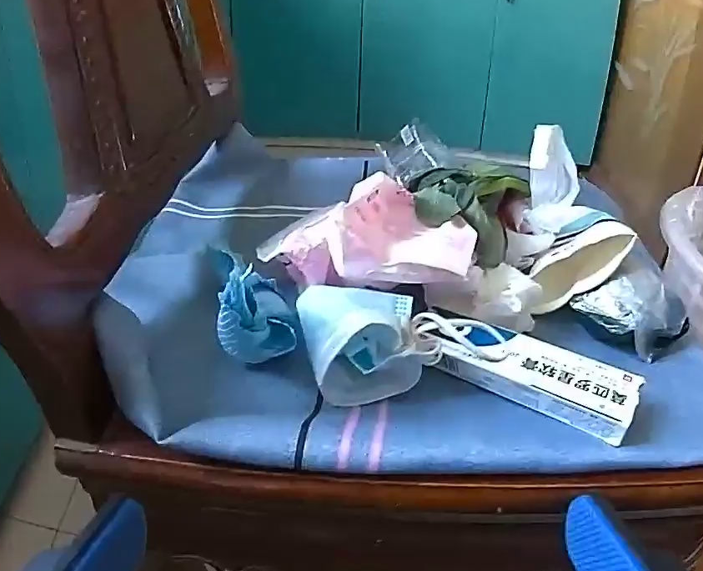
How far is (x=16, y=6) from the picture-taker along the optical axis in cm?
46.7

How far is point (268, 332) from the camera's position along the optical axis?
0.893 feet

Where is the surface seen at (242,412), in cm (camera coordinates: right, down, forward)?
(-5.5, 6.3, 24.8)

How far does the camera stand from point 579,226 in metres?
0.318

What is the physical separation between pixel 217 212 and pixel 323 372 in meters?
0.253

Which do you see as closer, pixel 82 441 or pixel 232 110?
pixel 82 441

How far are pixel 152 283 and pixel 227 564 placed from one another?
20.2 centimetres

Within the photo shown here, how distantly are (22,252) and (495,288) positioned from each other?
249mm

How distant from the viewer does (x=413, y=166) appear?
45.7 cm

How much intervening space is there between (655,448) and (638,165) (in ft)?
4.558

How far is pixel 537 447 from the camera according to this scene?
23.1cm

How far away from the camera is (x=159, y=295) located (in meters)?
0.340

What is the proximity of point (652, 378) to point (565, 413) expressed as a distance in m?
0.089

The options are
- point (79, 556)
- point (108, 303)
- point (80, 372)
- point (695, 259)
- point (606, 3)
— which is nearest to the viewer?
point (79, 556)

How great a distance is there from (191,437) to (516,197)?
0.248 metres

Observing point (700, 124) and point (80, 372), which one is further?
point (700, 124)

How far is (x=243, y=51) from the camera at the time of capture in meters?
1.525

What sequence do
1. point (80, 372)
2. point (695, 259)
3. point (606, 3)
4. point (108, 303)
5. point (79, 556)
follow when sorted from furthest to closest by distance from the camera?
point (606, 3) → point (695, 259) → point (108, 303) → point (80, 372) → point (79, 556)

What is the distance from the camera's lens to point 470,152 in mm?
1693

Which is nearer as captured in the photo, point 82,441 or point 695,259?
point 82,441

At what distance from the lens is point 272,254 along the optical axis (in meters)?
0.294

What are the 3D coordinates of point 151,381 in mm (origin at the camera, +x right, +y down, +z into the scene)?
(-101, 46, 242)

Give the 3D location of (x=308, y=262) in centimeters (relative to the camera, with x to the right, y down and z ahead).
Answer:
(-2.4, -1.3, 28.1)
